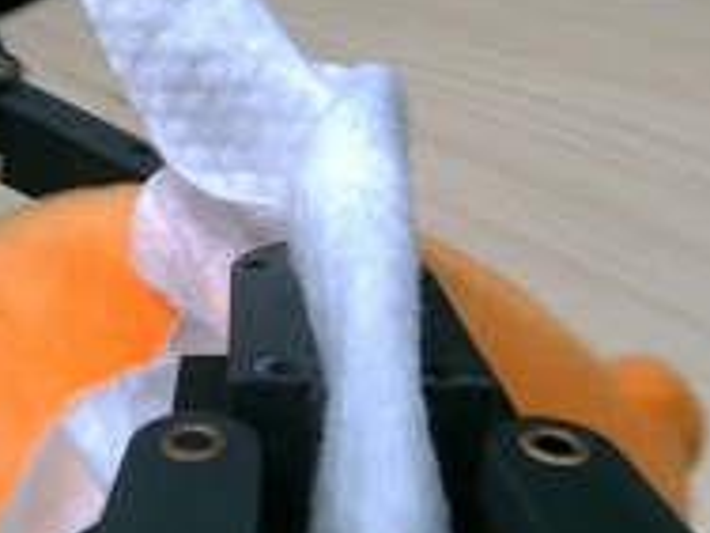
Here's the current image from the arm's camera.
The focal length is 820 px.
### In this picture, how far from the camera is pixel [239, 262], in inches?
~3.9 in

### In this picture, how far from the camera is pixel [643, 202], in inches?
~12.2 in

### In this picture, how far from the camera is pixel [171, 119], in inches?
~4.4 in

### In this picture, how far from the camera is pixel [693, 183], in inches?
~12.4 in

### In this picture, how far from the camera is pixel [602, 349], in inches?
~10.2 in

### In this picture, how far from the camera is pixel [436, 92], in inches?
~15.1 in

